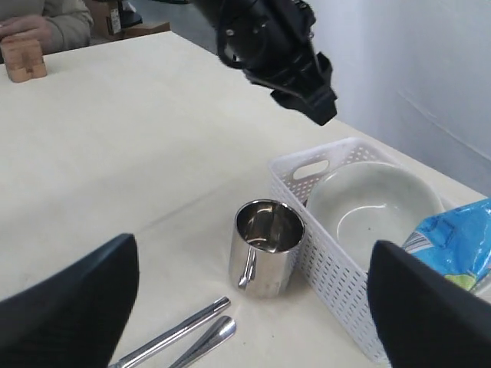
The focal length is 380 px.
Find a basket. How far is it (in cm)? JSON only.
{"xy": [337, 261], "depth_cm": 33.3}
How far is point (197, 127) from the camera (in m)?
0.606
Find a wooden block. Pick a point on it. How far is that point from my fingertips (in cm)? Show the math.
Where the fingertips would meet: pixel (250, 274), depth ≈ 12.0 cm
Wooden block: pixel (23, 62), depth ≈ 65.1 cm
Forward = object depth - fingertip depth = 65.1 - 12.0 = 53.1 cm
Right of the fingertips ≈ -37.9 cm
Down from the fingertips ≈ -21.4 cm
Distance = √(forward² + right² + down²) = √(53.1² + (-37.9)² + (-21.4)²) = 68.7 cm
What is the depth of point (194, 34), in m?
2.557
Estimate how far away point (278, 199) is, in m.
0.411
